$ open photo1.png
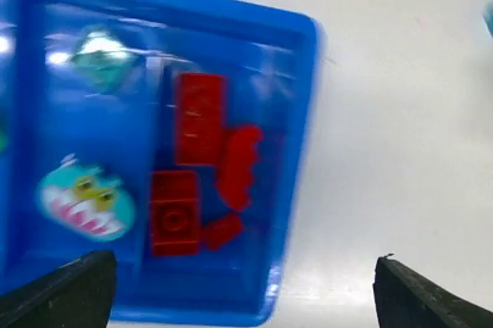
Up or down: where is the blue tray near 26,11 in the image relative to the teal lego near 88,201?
Up.

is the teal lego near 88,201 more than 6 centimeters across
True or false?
False.

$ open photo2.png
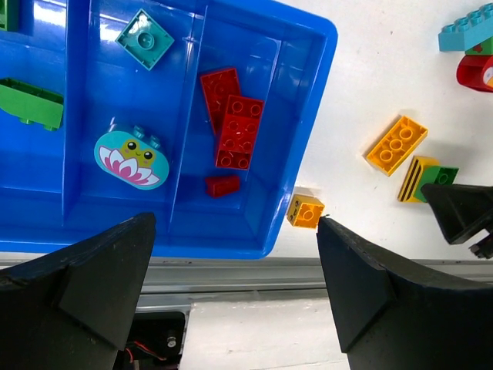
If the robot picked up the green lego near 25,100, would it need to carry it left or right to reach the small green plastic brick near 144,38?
Right.

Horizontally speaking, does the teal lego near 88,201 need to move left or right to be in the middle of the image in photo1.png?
Right.

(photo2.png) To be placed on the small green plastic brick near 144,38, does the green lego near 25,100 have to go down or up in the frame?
Up.

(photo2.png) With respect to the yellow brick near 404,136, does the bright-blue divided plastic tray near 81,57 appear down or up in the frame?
Up.

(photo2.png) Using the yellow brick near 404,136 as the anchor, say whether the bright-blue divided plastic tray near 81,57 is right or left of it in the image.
Left.

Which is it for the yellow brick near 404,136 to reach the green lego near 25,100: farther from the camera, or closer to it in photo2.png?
Closer.

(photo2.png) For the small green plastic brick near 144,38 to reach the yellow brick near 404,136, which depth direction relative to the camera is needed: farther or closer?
Farther.

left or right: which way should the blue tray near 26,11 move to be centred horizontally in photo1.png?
Right.

